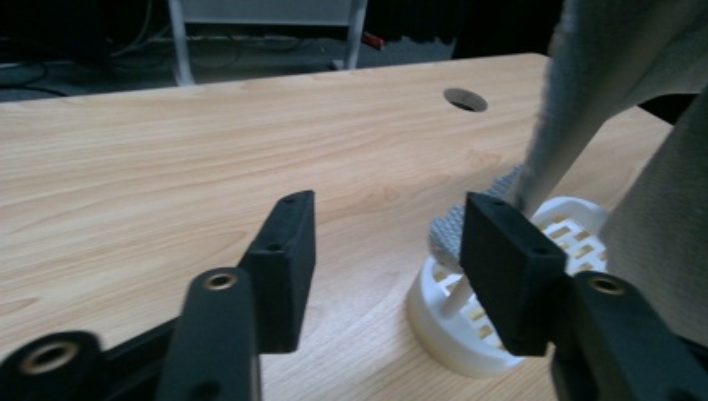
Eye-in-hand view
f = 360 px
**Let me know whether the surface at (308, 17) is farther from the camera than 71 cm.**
Yes

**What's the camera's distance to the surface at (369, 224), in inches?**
9.3 in

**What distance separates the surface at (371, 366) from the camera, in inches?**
6.7 in

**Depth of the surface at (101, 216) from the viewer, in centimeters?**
20.4 cm

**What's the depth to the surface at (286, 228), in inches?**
3.2 in

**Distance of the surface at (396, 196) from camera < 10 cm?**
No

